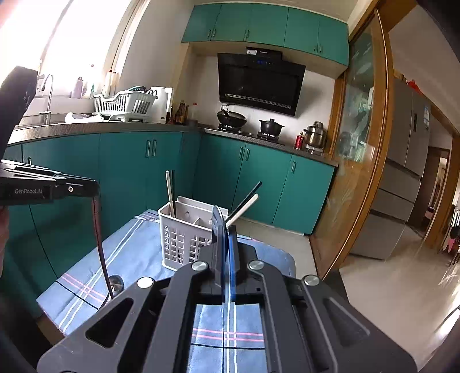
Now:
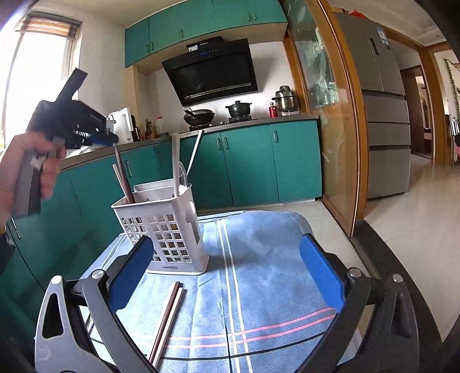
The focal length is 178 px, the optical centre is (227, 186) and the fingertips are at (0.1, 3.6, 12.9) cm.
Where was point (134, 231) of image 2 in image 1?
[172, 238]
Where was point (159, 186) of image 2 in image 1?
[201, 207]
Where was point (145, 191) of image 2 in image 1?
[187, 205]
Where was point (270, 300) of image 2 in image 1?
[255, 317]
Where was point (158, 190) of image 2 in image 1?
[199, 209]
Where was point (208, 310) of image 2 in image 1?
[212, 312]
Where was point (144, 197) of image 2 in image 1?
[184, 209]
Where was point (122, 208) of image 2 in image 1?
[168, 219]
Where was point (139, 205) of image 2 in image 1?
[185, 224]
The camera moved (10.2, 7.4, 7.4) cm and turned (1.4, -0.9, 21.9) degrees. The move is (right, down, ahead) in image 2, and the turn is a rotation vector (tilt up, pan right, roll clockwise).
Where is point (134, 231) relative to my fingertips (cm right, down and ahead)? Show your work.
Same point in image 1: (172, 238)
Lens distortion: too large to triangulate
Depth ~ 27.6 cm
Right of the camera ~ -16.6 cm
Down from the camera ~ 8.0 cm
From the fingertips = (right, down, depth) - fingertips = (-16.6, 8.0, 27.6) - (0.1, 3.6, 12.9) = (-16.7, 4.4, 14.7) cm
Would the fingertips close on that exact spot? no
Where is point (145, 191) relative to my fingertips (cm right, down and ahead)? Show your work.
Same point in image 1: (187, 205)
Lens distortion: too large to triangulate
Depth ~ 32.4 cm
Right of the camera ~ -16.2 cm
Down from the camera ~ 1.0 cm
From the fingertips = (right, down, depth) - fingertips = (-16.2, 1.0, 32.4) - (0.1, 3.6, 12.9) = (-16.3, -2.6, 19.5) cm
Would the fingertips close on that exact spot? no
